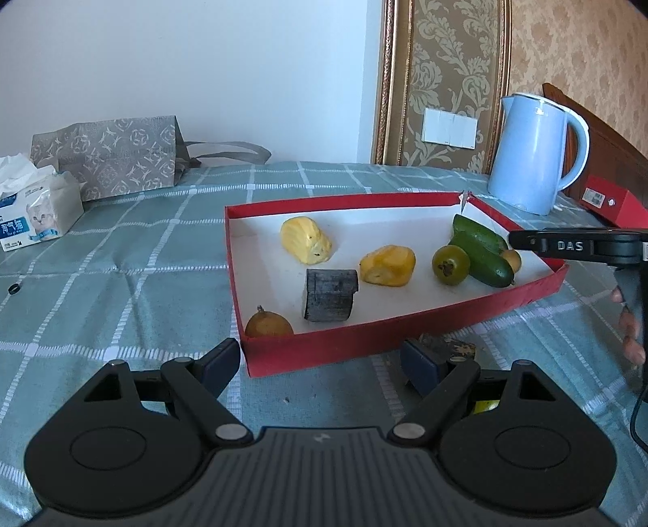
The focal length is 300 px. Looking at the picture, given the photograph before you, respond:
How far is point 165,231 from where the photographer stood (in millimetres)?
314

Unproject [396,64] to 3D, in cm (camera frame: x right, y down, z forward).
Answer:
(17.4, -47.6, 56.9)

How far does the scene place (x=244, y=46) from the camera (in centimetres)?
57.0

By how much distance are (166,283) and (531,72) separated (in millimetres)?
1147

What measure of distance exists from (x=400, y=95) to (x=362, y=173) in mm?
263

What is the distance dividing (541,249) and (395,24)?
63.4 centimetres

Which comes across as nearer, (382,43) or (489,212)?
(489,212)

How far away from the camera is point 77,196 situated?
339mm

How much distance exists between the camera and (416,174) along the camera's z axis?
59.2cm

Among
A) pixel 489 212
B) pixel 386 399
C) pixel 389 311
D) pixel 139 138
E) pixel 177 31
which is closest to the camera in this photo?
pixel 386 399

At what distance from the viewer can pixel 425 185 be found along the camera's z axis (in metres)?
0.53

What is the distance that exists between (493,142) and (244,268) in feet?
2.69

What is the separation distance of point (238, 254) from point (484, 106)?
79.3cm

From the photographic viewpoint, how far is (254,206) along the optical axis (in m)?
0.30

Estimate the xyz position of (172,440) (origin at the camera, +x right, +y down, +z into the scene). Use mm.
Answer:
(-33, 38, 54)

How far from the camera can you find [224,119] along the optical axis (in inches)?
25.98

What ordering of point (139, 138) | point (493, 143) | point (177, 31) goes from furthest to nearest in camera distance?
point (493, 143) → point (177, 31) → point (139, 138)

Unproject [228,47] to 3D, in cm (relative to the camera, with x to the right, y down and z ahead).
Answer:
(-22.3, -53.5, 56.2)

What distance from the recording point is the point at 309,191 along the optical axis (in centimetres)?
44.1

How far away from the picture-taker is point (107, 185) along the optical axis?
38.0 centimetres

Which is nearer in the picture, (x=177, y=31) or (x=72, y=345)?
(x=72, y=345)

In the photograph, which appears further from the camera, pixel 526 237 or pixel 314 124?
pixel 314 124
